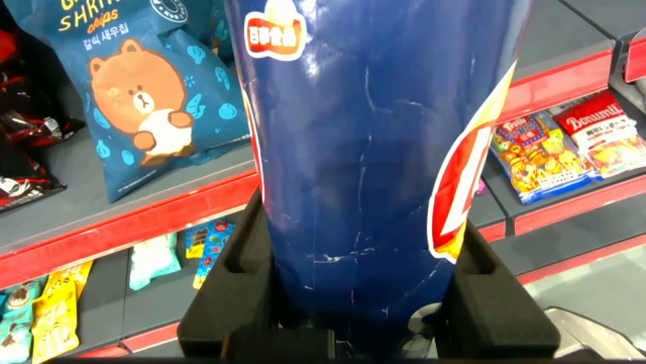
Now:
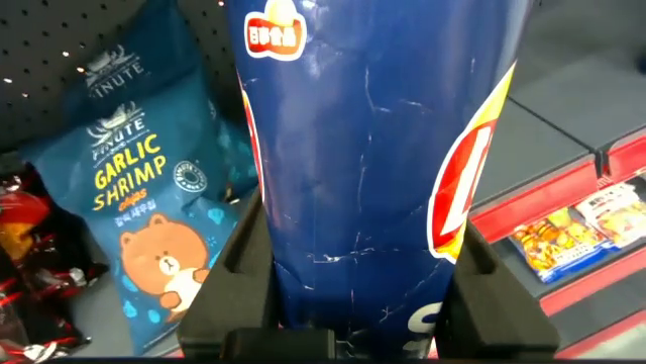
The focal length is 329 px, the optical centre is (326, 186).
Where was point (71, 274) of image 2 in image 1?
[44, 123]
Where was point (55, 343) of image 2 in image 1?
[29, 181]
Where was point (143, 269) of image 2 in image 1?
[116, 103]
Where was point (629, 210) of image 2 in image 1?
[624, 144]
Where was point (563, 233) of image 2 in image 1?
[553, 159]
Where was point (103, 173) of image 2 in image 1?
out of view
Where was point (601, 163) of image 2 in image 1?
[619, 54]
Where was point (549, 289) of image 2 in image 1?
[528, 210]
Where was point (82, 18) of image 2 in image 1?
out of view
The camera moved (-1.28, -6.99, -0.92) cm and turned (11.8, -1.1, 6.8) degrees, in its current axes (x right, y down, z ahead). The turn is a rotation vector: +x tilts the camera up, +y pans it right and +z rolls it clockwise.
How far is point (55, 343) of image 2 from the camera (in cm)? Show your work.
Same point in image 1: (29, 181)
Lens distortion: small
Without the rotation = (29, 181) rotated by (-11.8, 1.1, -6.8) degrees = (37, 285)
Disparity in y = 285 - 343 = -58 px
Pixels from centre = 285 - 186 = 99 px
Depth = (focal length * move down - pixels from centre * move ahead) / disparity = (329 * (-6.99) - 99 * (-0.92)) / (-58) = (-2299.71 - (-91.08)) / (-58) = -2208.63 / (-58) = 38.1 cm
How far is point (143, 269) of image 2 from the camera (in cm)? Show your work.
Same point in image 1: (116, 103)
Lens distortion: small
Without the rotation = (116, 103) rotated by (-11.8, 1.1, -6.8) degrees = (125, 197)
Disparity in y = 197 - 269 = -72 px
Pixels from centre = 197 - 186 = 11 px
Depth = (focal length * move down - pixels from centre * move ahead) / disparity = (329 * (-6.99) - 11 * (-0.92)) / (-72) = (-2299.71 - (-10.12)) / (-72) = -2289.59 / (-72) = 31.8 cm
